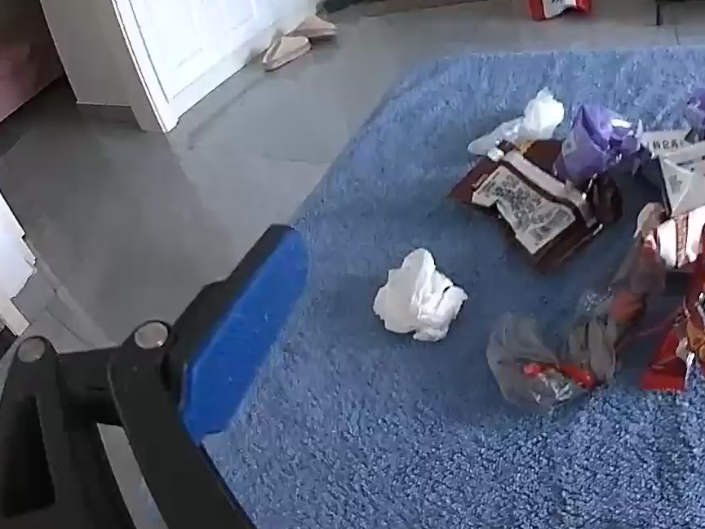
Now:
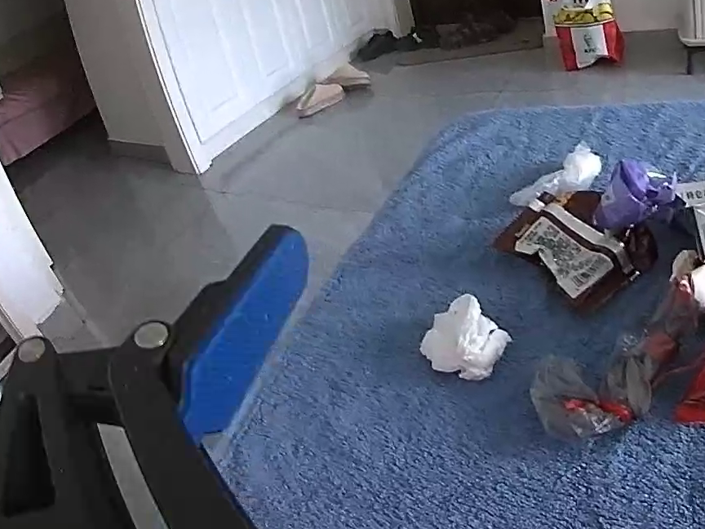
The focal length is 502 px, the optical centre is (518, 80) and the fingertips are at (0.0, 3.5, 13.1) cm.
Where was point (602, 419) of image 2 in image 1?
[563, 385]
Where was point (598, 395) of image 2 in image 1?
[559, 359]
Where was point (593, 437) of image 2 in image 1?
[554, 404]
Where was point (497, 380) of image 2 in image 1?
[453, 340]
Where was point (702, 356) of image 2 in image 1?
[669, 318]
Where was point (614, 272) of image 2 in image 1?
[575, 225]
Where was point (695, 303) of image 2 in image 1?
[662, 261]
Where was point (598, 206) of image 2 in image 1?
[559, 155]
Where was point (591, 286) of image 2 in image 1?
[551, 240]
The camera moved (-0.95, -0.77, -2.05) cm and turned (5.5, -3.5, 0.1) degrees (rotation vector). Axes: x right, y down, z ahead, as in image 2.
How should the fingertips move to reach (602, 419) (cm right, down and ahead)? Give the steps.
Same point in image 1: (563, 385)
Lens distortion: too large to triangulate
Depth: about 22.5 cm
Right of the camera: about 4.6 cm
Down from the camera: about 18.4 cm
Offset = (right, down, depth) - fingertips = (4.6, 18.4, 22.5) - (0.0, 3.5, 13.1) = (4.6, 14.9, 9.4) cm
If I closed now, would that point be between the fingertips? no
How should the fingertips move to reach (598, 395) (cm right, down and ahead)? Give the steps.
Same point in image 1: (559, 359)
Lens distortion: too large to triangulate
Depth: about 24.6 cm
Right of the camera: about 4.6 cm
Down from the camera: about 18.2 cm
Offset = (right, down, depth) - fingertips = (4.6, 18.2, 24.6) - (0.0, 3.5, 13.1) = (4.6, 14.7, 11.5) cm
If I closed now, would that point be between the fingertips? no
